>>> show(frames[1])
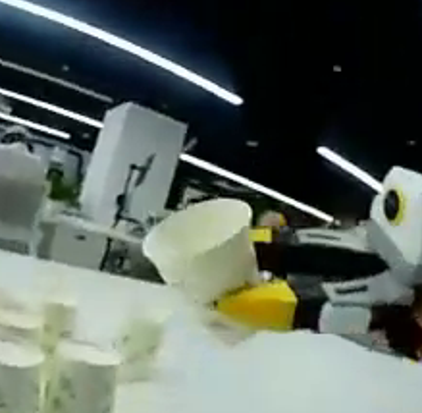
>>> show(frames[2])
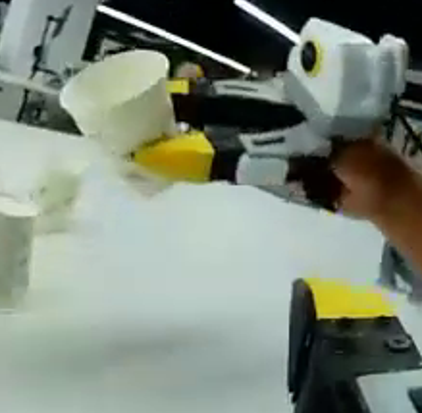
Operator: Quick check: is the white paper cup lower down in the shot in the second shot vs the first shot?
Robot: No.
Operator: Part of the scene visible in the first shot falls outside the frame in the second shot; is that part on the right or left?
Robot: Left.
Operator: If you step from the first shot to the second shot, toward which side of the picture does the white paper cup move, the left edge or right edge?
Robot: Left edge.
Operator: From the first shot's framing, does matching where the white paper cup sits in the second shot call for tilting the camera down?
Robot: Yes.
